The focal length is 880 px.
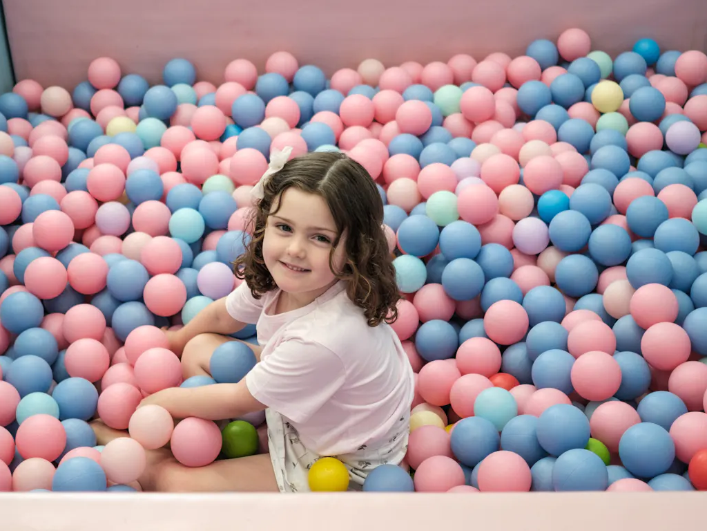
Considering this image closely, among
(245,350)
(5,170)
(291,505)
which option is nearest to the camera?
(291,505)

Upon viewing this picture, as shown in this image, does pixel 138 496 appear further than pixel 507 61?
No

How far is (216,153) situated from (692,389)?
1203 millimetres

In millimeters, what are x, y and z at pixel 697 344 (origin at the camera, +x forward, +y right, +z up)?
(1546, 614, -141)

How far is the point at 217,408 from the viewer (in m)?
1.39

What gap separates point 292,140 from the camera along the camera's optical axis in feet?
6.61

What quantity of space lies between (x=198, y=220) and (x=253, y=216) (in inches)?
15.9

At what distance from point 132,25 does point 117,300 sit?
2.66 ft

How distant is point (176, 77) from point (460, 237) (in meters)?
0.93

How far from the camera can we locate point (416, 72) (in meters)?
2.23

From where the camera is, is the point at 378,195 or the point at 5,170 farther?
the point at 5,170

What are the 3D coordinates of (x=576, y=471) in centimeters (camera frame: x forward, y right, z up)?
(129, 33, -30)

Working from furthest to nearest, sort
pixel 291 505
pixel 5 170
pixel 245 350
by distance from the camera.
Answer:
pixel 5 170, pixel 245 350, pixel 291 505

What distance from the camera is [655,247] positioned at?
5.68 feet

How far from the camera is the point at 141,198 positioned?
1914 millimetres

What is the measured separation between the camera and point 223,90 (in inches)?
86.3

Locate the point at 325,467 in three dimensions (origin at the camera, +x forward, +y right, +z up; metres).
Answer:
(1.36, -0.04, -0.31)

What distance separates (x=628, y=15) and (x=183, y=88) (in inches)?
44.5

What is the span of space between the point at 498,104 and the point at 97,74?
1000 millimetres

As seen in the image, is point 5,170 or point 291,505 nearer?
point 291,505

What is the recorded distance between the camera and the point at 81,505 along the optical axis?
0.96 meters

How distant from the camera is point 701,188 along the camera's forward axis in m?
1.87

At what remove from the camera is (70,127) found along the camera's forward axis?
2161 mm
